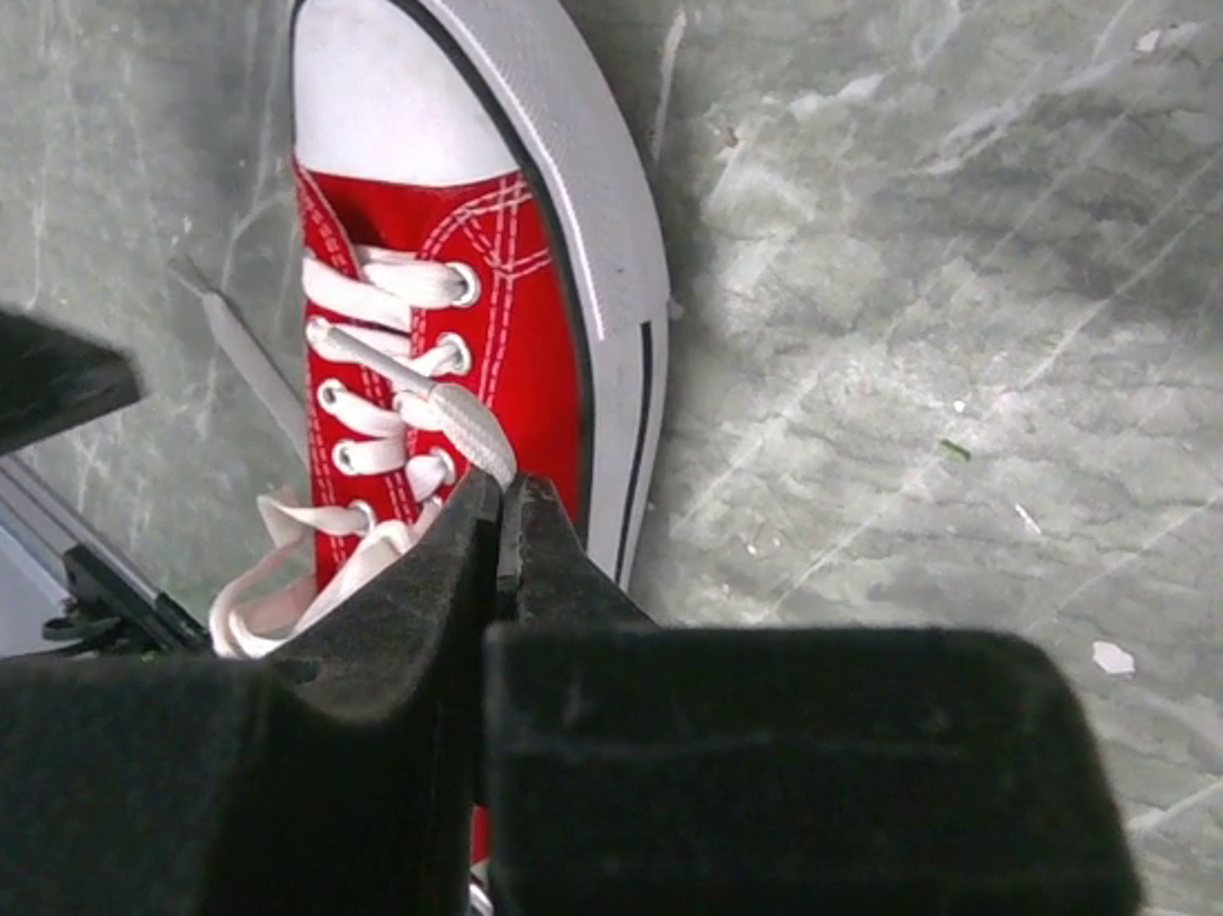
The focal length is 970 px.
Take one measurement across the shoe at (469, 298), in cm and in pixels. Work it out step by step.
Real span ≈ 8.5 cm
Edges: (301, 276), (665, 324)
Apparent span = sqrt((665 - 301)^2 + (324 - 276)^2) = 367 px
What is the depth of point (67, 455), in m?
0.504
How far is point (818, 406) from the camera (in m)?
0.204
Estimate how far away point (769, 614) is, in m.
0.231
